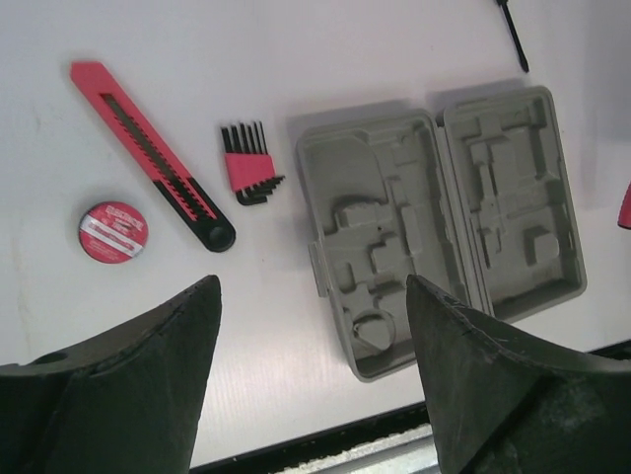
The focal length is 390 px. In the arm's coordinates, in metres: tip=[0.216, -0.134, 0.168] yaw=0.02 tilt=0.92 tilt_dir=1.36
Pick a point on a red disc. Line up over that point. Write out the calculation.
Red disc: at (112, 229)
Where the gripper would land: (256, 264)
Gap right in the picture ≈ -0.099 m
Gap up in the picture ≈ 0.027 m
Picture right, in the arm's axes = (cos(yaw), sin(yaw)) = (cos(0.02), sin(0.02)) = (1.000, 0.020)
Picture up, in the arm's axes = (-sin(yaw), cos(yaw)) = (-0.020, 1.000)
Move = gap right × picture right + gap up × picture up = -0.099 × (1.000, 0.020) + 0.027 × (-0.020, 1.000) = (-0.100, 0.025) m
Target = tip + move = (0.216, -0.134) + (-0.100, 0.025) = (0.116, -0.109) m
Length of the move = √((-0.100)² + 0.025²) = 0.103 m
Lined up before the move (within 0.02 m)? 0.103 ≥ 0.02, so no
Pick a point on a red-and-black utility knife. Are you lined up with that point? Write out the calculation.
Red-and-black utility knife: at (172, 178)
Where the gripper would land: (256, 264)
Gap right in the picture ≈ -0.062 m
Gap up in the picture ≈ 0.062 m
Picture right, in the arm's axes = (cos(yaw), sin(yaw)) = (cos(0.02), sin(0.02)) = (1.000, 0.020)
Picture up, in the arm's axes = (-sin(yaw), cos(yaw)) = (-0.020, 1.000)
Move = gap right × picture right + gap up × picture up = -0.062 × (1.000, 0.020) + 0.062 × (-0.020, 1.000) = (-0.063, 0.061) m
Target = tip + move = (0.216, -0.134) + (-0.063, 0.061) = (0.153, -0.073) m
Length of the move = √((-0.063)² + 0.061²) = 0.088 m
Lined up (within 0.02 m)? 0.088 ≥ 0.02, so no
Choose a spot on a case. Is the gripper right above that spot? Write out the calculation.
Case: at (460, 202)
Where the gripper would land: (256, 264)
Gap right in the picture ≈ 0.171 m
Gap up in the picture ≈ 0.050 m
Picture right, in the arm's axes = (cos(yaw), sin(yaw)) = (cos(0.02), sin(0.02)) = (1.000, 0.020)
Picture up, in the arm's axes = (-sin(yaw), cos(yaw)) = (-0.020, 1.000)
Move = gap right × picture right + gap up × picture up = 0.171 × (1.000, 0.020) + 0.050 × (-0.020, 1.000) = (0.170, 0.053) m
Target = tip + move = (0.216, -0.134) + (0.170, 0.053) = (0.386, -0.081) m
Length of the move = √(0.170² + 0.053²) = 0.178 m
Lined up (within 0.02 m)? 0.178 ≥ 0.02, so no
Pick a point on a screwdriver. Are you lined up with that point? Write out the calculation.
Screwdriver: at (523, 59)
Where the gripper would land: (256, 264)
Gap right in the picture ≈ 0.257 m
Gap up in the picture ≈ 0.193 m
Picture right, in the arm's axes = (cos(yaw), sin(yaw)) = (cos(0.02), sin(0.02)) = (1.000, 0.020)
Picture up, in the arm's axes = (-sin(yaw), cos(yaw)) = (-0.020, 1.000)
Move = gap right × picture right + gap up × picture up = 0.257 × (1.000, 0.020) + 0.193 × (-0.020, 1.000) = (0.253, 0.198) m
Target = tip + move = (0.216, -0.134) + (0.253, 0.198) = (0.469, 0.064) m
Length of the move = √(0.253² + 0.198²) = 0.321 m
Lined up (within 0.02 m)? 0.321 ≥ 0.02, so no
